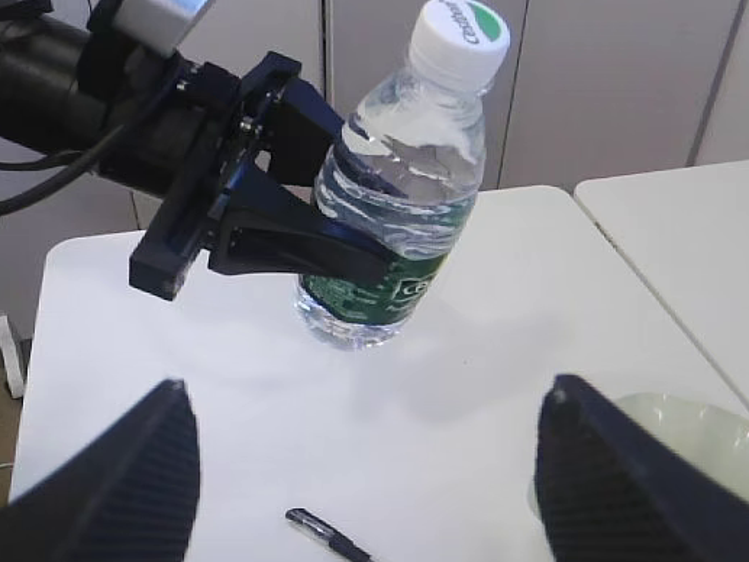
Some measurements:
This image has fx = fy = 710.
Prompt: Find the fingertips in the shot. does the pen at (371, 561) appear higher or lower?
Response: In the shot, the pen at (371, 561) appears lower than the fingertips.

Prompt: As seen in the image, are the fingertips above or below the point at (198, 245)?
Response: In the image, the fingertips are below the point at (198, 245).

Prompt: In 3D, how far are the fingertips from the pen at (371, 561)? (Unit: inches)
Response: Something like 17 in.

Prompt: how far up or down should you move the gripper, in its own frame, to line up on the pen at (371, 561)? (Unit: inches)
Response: The gripper should go 13 in down.

